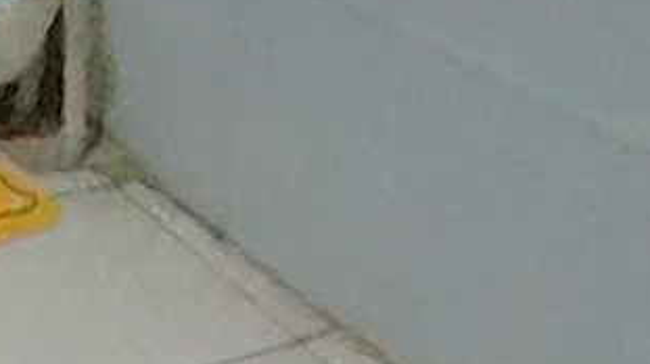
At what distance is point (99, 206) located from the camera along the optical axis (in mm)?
1147

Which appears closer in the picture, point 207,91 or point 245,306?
point 245,306

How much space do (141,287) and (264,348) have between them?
0.383ft

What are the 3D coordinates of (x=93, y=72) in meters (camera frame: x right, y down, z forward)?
(-0.209, -0.099, 1.226)

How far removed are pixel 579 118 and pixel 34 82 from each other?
575 millimetres

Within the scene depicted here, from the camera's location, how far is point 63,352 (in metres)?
1.002

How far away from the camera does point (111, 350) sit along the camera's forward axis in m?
1.025

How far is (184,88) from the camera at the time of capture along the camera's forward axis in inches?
49.49

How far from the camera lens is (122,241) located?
111.3cm

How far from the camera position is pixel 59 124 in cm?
122.8

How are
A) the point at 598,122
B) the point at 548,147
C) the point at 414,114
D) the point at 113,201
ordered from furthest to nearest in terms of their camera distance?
the point at 113,201 → the point at 414,114 → the point at 548,147 → the point at 598,122

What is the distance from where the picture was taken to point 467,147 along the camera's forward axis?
3.123ft

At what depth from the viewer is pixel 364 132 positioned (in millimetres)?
1068

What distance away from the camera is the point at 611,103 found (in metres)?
0.733

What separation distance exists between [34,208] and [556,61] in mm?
514

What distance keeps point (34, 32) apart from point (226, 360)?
0.363 metres

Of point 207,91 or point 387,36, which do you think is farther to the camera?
point 207,91

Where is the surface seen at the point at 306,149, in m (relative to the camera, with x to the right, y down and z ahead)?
(-0.016, -0.027, 1.162)

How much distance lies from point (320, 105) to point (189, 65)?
18.9 cm

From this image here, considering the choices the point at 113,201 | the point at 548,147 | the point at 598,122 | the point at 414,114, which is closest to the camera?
the point at 598,122

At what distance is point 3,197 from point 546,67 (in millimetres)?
526

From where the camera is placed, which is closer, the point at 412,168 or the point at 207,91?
the point at 412,168

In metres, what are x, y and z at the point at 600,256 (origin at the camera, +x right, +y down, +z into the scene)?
(0.179, 0.048, 0.901)
